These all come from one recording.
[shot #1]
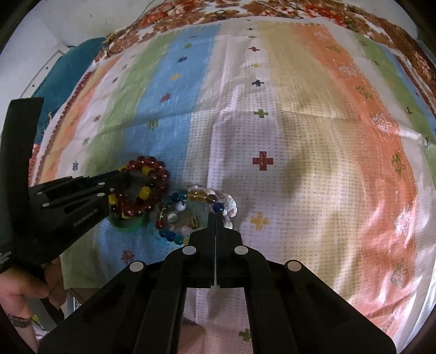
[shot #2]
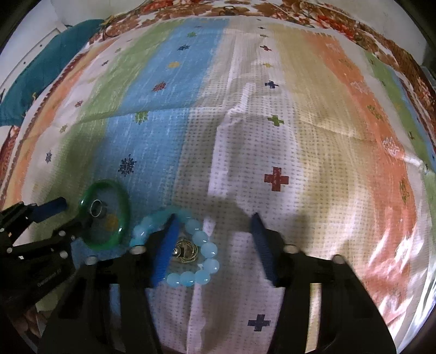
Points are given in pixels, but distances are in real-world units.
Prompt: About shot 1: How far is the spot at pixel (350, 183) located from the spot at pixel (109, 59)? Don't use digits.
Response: Eighty centimetres.

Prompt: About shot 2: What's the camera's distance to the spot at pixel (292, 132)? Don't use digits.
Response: Fourteen centimetres.

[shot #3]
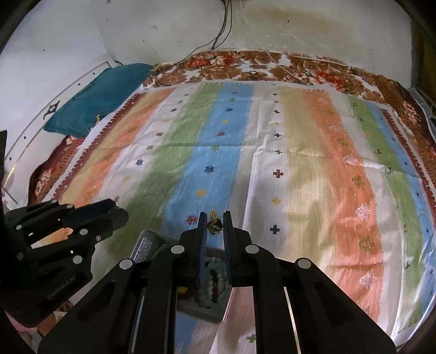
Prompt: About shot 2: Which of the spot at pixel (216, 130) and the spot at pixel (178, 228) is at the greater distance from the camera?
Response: The spot at pixel (216, 130).

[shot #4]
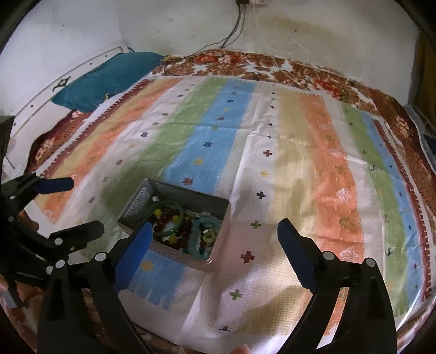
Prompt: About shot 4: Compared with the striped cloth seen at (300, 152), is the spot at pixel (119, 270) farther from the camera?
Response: No.

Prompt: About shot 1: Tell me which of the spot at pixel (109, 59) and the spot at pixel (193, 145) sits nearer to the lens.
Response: The spot at pixel (193, 145).

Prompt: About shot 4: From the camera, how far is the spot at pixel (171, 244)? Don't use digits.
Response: Twenty-three centimetres.

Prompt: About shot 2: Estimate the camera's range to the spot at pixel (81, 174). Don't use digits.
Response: Fifteen centimetres.

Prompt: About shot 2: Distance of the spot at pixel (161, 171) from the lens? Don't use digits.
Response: Fourteen centimetres.

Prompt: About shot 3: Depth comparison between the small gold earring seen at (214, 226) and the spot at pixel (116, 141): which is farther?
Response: The spot at pixel (116, 141).

